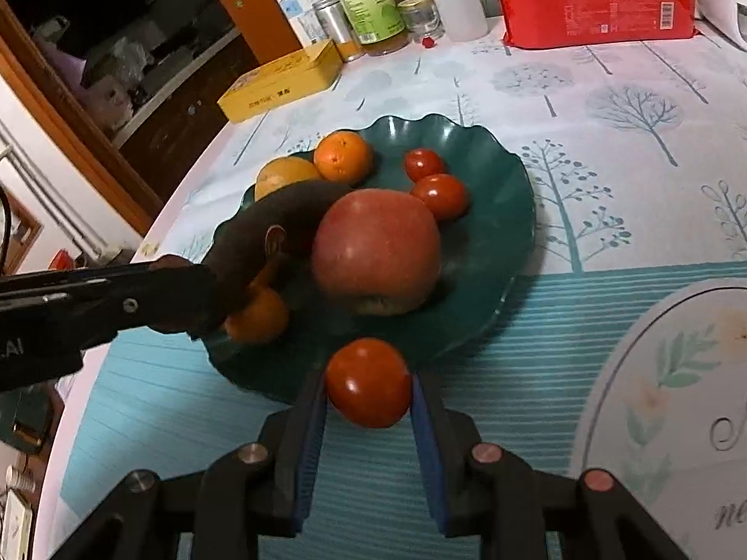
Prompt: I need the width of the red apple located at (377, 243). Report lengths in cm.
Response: 6.2 centimetres

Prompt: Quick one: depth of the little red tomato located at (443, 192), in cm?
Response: 22.2 centimetres

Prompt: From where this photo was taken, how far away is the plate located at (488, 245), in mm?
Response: 207 millimetres

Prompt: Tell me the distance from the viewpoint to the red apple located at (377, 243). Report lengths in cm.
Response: 17.0 centimetres

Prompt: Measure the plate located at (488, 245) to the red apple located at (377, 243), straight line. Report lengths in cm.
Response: 7.4 centimetres

